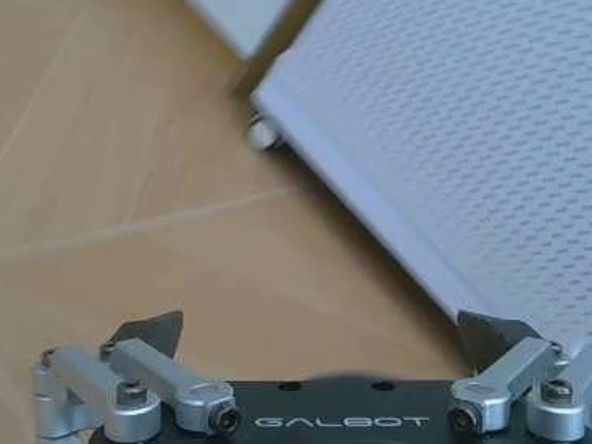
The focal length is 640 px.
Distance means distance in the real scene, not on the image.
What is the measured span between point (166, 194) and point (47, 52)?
0.245m

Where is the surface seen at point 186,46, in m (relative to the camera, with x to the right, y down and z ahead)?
(-0.171, -0.273, 0.968)

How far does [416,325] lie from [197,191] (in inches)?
12.74

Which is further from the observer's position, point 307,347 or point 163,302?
point 307,347

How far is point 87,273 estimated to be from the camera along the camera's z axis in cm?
55.0

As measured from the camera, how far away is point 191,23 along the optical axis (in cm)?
102.1

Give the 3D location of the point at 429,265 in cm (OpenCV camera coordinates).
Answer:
(16.4, 5.3, 78.8)

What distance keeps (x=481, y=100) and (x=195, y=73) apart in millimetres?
419

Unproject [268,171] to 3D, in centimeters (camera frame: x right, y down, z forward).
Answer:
(-3.8, -6.8, 85.8)

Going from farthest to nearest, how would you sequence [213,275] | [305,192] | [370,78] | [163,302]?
[305,192]
[370,78]
[213,275]
[163,302]

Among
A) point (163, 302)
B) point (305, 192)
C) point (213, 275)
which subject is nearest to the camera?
point (163, 302)

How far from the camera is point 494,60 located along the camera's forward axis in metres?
0.709

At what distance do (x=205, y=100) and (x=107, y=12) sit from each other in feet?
0.648

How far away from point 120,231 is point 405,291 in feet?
1.332

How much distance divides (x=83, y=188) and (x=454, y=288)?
446 millimetres

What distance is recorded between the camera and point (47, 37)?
774 millimetres

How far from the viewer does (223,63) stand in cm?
99.2

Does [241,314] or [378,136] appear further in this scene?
[378,136]

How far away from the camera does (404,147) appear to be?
79.1 cm

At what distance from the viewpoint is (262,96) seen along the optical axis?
2.859 ft

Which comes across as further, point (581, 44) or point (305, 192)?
point (305, 192)

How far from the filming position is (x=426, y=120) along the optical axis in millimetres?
770

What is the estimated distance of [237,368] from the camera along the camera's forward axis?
23.36 inches
